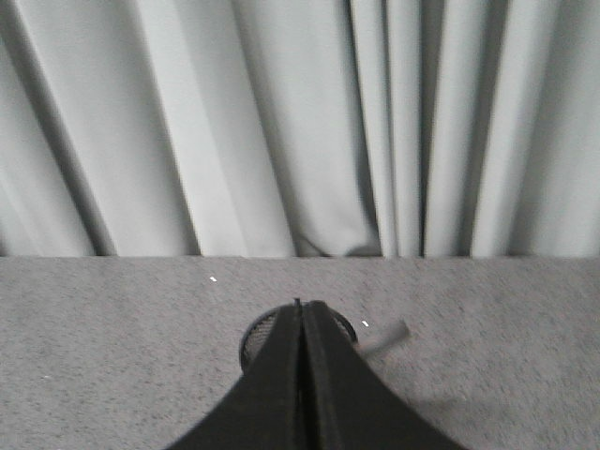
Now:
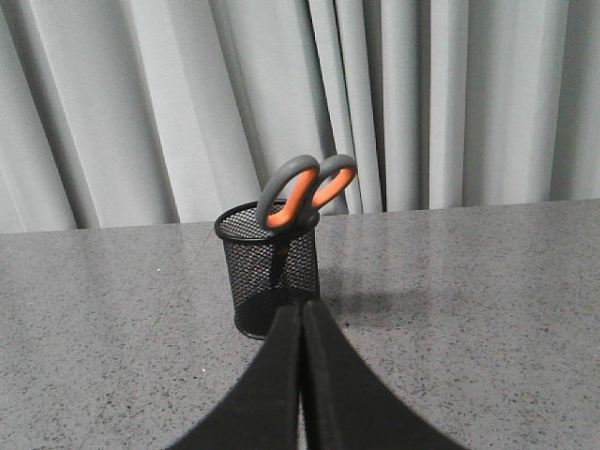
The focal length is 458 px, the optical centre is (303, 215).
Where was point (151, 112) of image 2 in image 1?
[168, 137]
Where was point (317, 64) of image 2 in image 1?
[359, 100]
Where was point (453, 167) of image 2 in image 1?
[504, 220]
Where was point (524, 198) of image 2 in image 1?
[580, 252]
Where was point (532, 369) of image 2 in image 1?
out of view
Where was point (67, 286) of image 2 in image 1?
[83, 352]
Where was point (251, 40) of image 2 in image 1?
[283, 68]
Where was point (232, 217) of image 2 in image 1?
[262, 333]
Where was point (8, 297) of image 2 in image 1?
[24, 364]
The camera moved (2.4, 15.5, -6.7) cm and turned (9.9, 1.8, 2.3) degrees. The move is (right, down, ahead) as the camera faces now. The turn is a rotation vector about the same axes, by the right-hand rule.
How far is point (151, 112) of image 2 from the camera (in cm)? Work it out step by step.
Same point in image 1: (168, 137)
Lens distortion: small
Without the rotation = (168, 137) rotated by (-9.9, -1.8, -2.3) degrees = (153, 222)
Parallax in y = 222 - 112 = 110 px
Pixels from centre = 222 - 215 = 7 px
Depth = (focal length * move down - pixels from centre * move ahead) / parallax = (458 * 15.5 - 7 * (-6.7)) / 110 = (7099 - (-46.9)) / 110 = 7145.9 / 110 = 65.0 cm
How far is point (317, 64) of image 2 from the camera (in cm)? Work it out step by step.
Same point in image 1: (359, 100)
Lens distortion: small
Without the rotation = (359, 100) rotated by (-9.9, -1.8, -2.3) degrees = (340, 180)
Parallax in y = 180 - 64 = 116 px
Pixels from centre = 180 - 215 = -35 px
Depth = (focal length * move down - pixels from centre * move ahead) / parallax = (458 * 15.5 - (-35) * (-6.7)) / 116 = (7099 - 234.5) / 116 = 6864.5 / 116 = 59.2 cm
